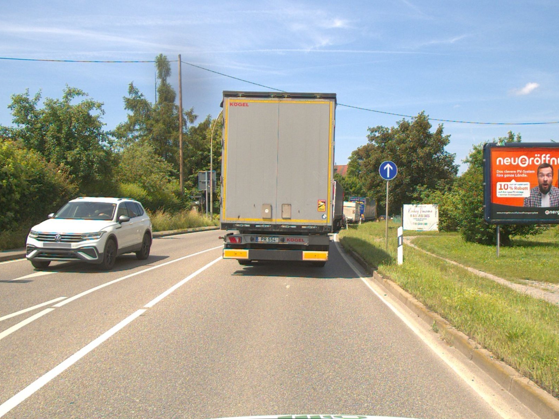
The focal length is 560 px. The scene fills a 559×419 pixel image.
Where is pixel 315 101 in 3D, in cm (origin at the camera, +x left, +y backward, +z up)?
(-80, -1252, 228)

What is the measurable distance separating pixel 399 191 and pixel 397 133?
5.07m

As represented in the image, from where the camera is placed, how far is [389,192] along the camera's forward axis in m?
44.2

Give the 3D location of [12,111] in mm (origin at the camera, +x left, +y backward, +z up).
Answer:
(11470, -24530, 4035)

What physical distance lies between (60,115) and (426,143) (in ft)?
96.2

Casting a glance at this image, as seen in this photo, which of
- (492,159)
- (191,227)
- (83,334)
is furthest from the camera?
(191,227)

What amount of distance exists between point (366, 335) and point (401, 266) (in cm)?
647

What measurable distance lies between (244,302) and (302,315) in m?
1.44

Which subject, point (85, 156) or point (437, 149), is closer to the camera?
point (85, 156)

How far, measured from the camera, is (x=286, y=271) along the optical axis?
45.2 feet

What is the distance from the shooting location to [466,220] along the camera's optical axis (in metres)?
27.0

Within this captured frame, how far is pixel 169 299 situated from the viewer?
9437 millimetres

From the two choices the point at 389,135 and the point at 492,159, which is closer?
the point at 492,159

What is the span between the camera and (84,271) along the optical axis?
43.0ft

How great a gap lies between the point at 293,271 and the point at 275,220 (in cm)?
178

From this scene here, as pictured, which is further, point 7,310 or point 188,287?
point 188,287

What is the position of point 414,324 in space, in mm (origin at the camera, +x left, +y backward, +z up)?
(-1834, -7598, -1490)

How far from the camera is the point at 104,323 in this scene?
24.6 feet

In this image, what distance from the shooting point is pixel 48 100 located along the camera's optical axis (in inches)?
1021

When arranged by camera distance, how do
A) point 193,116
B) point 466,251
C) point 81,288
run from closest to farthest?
1. point 81,288
2. point 466,251
3. point 193,116

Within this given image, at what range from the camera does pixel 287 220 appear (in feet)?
41.3

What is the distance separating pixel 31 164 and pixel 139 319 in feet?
48.0

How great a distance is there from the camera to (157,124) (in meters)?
48.5
